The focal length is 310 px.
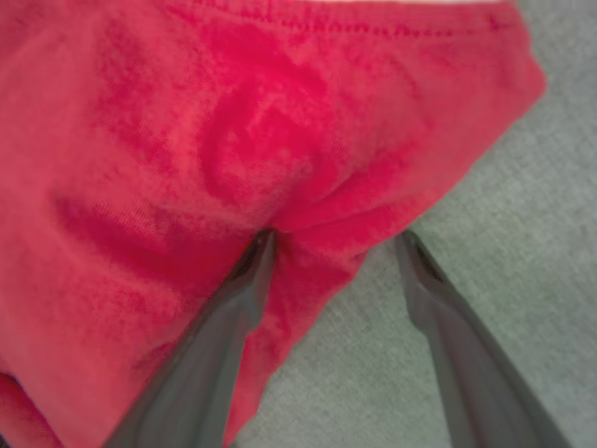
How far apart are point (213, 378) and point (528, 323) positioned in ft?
0.303

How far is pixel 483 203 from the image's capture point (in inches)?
3.07

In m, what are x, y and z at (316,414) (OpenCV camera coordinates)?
(0.007, 0.071, 0.113)

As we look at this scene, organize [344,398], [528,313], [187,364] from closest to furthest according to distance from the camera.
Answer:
1. [187,364]
2. [528,313]
3. [344,398]

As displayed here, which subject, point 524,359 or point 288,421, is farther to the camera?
point 288,421

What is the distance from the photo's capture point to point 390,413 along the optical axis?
0.108 metres

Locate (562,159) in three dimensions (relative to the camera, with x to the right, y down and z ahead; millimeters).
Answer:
(69, -17, 72)

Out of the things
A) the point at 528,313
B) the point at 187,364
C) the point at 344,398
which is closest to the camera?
the point at 187,364

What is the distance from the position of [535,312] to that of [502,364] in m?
0.043

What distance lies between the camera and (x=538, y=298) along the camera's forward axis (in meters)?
0.084

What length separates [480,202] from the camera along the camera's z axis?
0.078 m

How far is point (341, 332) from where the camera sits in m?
0.099

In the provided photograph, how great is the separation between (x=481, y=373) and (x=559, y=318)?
5.2cm

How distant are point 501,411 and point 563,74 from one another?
0.256 ft

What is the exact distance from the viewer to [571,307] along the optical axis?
8.4cm

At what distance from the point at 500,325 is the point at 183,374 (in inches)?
3.53

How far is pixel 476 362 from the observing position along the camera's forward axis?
60 mm

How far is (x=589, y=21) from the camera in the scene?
0.062 metres

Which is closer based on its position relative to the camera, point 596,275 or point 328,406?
point 596,275

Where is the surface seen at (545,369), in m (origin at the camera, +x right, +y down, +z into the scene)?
(0.082, 0.049, 0.092)

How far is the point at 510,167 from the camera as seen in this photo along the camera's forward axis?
74 mm

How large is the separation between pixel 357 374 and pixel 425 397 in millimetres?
26

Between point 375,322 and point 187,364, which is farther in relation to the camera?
point 375,322
